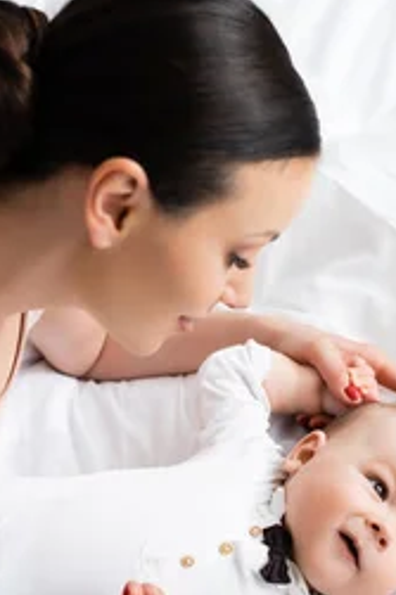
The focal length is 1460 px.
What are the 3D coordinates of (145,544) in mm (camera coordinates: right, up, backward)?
(-43, -203, -1190)

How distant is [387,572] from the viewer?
1.17 metres

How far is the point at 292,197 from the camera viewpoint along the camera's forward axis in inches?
38.7

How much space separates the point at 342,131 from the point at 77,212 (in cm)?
76

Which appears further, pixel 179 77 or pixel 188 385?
pixel 188 385

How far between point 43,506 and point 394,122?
69 centimetres

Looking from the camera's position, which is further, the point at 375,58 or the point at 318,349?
the point at 375,58

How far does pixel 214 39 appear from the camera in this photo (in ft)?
3.01

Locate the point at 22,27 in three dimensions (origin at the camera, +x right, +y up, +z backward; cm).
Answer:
(-11, 17, -94)

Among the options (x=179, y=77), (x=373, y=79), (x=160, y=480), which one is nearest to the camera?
(x=179, y=77)

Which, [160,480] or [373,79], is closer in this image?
[160,480]

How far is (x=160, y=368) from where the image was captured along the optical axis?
142cm

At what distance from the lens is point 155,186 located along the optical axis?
0.92 m

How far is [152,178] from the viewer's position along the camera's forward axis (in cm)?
92

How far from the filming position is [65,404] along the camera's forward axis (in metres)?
1.37

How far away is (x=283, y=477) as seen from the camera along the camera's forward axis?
1297mm

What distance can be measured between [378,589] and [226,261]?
0.35 meters

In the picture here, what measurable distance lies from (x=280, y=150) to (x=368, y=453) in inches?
15.8

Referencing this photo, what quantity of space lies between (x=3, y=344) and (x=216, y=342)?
0.27m

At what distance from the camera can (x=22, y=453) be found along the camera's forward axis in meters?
1.34

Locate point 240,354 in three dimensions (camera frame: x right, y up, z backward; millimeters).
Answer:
(39, -52, -1339)

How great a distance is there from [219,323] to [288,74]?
18.2 inches

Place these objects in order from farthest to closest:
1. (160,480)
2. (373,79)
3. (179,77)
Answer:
(373,79) → (160,480) → (179,77)
